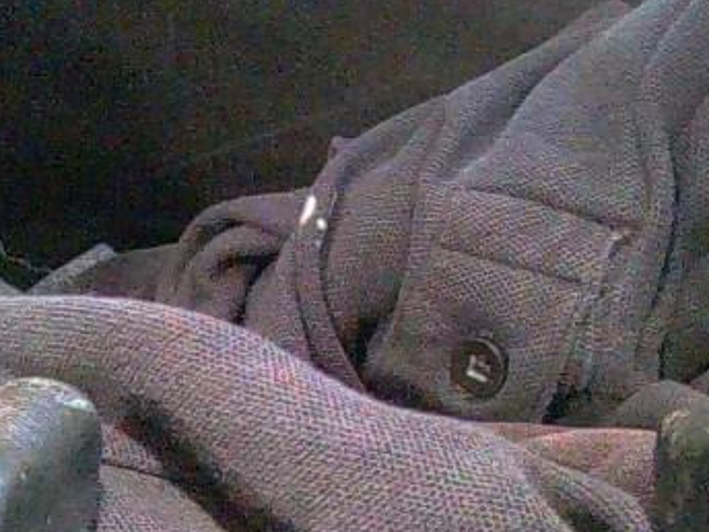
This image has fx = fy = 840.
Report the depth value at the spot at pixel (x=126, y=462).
The depth is 10.8 centimetres.
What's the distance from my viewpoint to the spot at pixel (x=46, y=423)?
About 8.4 centimetres from the camera.
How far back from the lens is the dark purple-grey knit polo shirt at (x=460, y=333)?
Approximately 14.6 centimetres.
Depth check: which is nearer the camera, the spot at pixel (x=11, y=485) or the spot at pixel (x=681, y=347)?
The spot at pixel (x=11, y=485), by the look of it.
